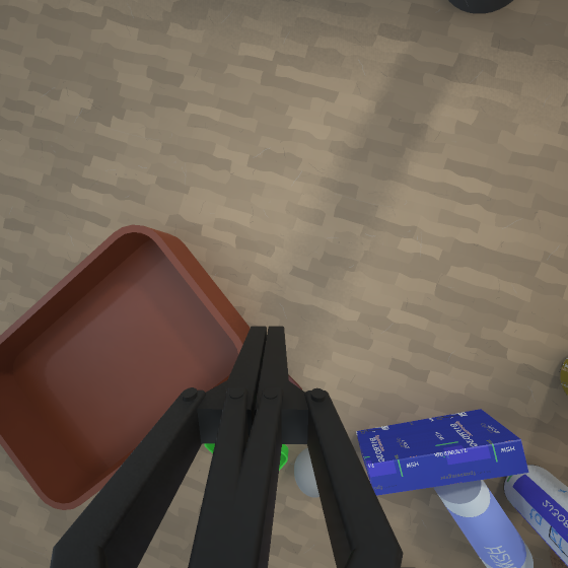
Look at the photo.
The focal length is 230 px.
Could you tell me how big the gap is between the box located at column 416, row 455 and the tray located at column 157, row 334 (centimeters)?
14.5 cm

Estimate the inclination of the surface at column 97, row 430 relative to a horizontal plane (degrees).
0 deg

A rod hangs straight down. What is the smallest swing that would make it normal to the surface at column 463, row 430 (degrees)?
90 deg

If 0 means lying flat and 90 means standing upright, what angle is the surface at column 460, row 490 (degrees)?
90 deg

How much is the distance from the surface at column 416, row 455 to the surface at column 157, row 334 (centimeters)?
30.3 cm

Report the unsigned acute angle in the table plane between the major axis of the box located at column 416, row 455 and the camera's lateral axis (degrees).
14 deg

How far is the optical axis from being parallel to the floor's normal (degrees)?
6 deg

